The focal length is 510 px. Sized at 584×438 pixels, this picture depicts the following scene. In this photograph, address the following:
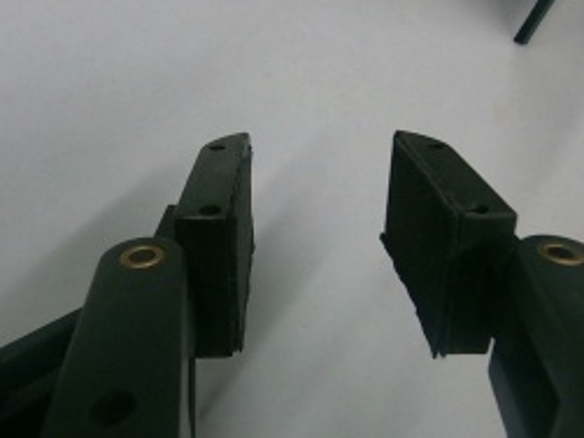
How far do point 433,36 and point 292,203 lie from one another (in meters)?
0.10

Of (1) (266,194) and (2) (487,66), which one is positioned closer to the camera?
(1) (266,194)

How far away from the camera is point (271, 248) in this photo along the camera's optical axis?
0.13 meters

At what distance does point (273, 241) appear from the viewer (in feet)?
0.43

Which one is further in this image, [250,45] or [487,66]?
[487,66]

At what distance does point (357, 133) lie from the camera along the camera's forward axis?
15.6 cm

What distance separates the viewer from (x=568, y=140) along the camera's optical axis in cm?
19.1

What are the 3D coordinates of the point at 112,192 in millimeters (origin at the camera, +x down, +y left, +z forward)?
(-7, 43, 121)

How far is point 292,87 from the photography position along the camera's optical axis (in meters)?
0.15

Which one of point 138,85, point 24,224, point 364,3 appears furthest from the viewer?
point 364,3

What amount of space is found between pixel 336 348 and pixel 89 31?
107mm

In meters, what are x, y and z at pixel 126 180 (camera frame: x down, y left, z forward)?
(-0.010, 0.041, 0.124)

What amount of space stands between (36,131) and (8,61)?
22mm

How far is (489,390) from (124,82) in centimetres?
12.8

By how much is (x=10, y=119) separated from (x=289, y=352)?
0.285 ft

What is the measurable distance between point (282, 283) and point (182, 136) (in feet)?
0.15

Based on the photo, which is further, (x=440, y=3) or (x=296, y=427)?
(x=440, y=3)

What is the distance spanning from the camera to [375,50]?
174 millimetres

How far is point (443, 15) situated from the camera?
0.20 meters

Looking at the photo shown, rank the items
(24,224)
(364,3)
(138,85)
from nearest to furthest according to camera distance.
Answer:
1. (24,224)
2. (138,85)
3. (364,3)

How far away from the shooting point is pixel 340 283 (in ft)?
0.44

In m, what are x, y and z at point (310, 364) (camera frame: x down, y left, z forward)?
(0.034, -0.004, 0.122)

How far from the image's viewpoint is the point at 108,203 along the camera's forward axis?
4.71 inches
